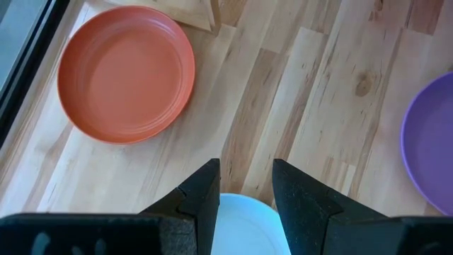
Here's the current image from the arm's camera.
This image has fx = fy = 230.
Prompt: When the round orange-red plate @ (126, 71) is dragged toward the photo's centre, which side of it leads, left or right?
Response: Right.

Prompt: Tapping the round orange-red plate @ (126, 71) on its right edge sends it which way, away from the centre or toward the centre of the image?
Response: Away from the centre.

